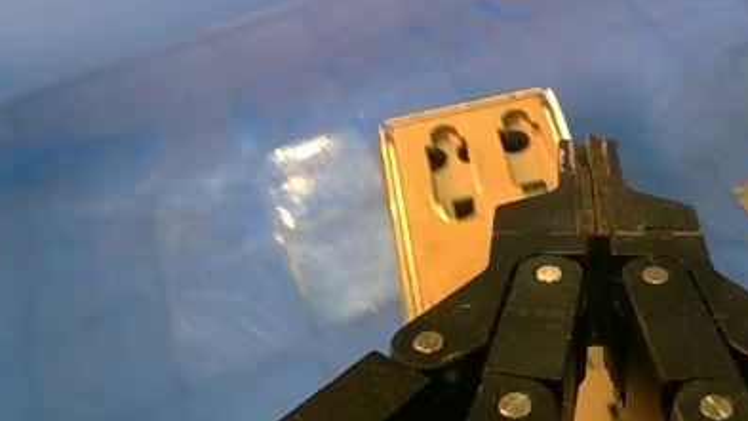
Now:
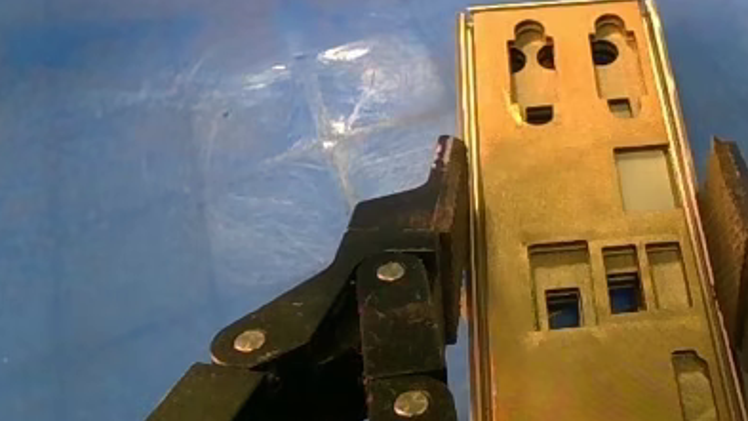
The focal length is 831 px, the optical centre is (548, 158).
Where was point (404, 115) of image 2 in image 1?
[347, 206]
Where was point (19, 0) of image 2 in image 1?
out of view
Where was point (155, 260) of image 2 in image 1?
[122, 357]
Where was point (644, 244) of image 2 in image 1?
hidden
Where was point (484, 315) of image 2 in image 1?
hidden
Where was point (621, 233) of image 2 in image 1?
hidden
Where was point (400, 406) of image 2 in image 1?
on the gripper
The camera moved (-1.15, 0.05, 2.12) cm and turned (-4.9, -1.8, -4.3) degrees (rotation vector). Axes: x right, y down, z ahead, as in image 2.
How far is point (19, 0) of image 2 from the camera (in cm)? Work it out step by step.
Match in image 1: out of view, so can't triangulate
Depth by eye ≈ 24.0 cm
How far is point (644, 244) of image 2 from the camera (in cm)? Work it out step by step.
Match in image 1: hidden, so can't triangulate
Depth by eye ≈ 15.2 cm
